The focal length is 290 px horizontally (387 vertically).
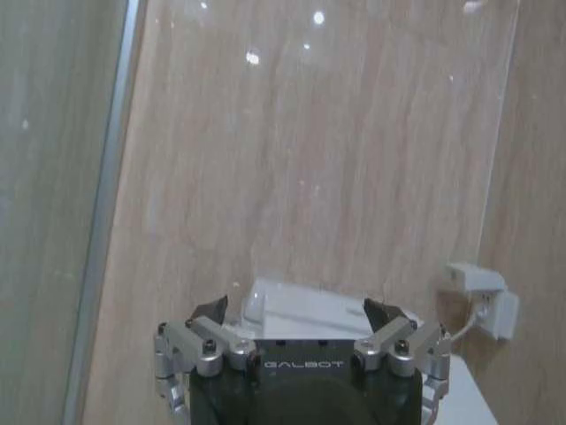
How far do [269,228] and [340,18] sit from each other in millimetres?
487

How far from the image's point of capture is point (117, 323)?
27.96 inches

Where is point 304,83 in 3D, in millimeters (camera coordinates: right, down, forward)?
(57, -279, 787)

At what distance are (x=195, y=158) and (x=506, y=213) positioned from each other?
87.8 cm

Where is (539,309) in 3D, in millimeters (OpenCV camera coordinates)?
(619, 164, 683)

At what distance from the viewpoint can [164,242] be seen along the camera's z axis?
0.735m

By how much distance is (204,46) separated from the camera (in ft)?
2.465

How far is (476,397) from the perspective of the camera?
455 millimetres

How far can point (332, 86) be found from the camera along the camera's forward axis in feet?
2.621

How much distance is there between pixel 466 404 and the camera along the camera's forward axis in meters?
0.444

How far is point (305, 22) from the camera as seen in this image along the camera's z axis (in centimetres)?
78.6

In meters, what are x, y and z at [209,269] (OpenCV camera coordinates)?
(-0.196, 0.100, 0.749)

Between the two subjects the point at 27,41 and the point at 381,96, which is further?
the point at 381,96

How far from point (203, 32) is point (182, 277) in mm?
485

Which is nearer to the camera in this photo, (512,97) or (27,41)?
(27,41)

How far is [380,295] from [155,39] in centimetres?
80.6

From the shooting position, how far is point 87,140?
26.18 inches

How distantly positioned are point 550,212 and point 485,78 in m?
0.356

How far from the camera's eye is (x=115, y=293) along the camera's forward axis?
2.348ft

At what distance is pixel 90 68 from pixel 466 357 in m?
1.163
